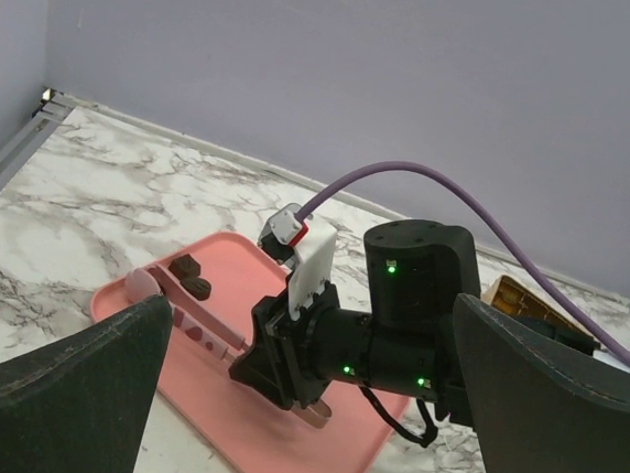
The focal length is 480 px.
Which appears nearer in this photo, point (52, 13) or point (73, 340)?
point (73, 340)

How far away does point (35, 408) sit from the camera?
82mm

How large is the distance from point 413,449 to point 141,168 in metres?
0.488

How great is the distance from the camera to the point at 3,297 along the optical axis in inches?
17.30

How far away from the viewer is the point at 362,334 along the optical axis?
1.145 feet

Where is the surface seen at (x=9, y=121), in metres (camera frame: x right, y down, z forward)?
(-0.400, -0.150, 0.638)

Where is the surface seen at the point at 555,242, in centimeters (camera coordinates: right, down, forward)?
(47.2, 1.1, 91.2)

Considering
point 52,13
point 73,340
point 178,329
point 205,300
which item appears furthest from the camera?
point 52,13

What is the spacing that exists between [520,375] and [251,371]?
346 millimetres

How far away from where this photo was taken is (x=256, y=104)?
2.421 feet

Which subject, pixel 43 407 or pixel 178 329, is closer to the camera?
pixel 43 407

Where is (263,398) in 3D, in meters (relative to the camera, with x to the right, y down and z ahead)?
(-0.050, 0.159, 0.466)

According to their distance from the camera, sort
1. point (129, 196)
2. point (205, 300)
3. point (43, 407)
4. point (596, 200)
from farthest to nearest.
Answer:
point (596, 200), point (129, 196), point (205, 300), point (43, 407)

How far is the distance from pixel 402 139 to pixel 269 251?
49.0 cm

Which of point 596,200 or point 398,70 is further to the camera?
point 596,200

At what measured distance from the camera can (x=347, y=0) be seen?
2.115 ft

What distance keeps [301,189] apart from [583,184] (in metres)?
0.503

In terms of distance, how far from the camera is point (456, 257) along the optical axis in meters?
0.288

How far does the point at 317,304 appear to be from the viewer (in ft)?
1.250

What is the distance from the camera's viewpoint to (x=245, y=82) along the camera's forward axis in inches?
28.21

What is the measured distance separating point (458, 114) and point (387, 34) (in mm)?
172

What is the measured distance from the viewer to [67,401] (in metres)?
0.092

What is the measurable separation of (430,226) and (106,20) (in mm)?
575
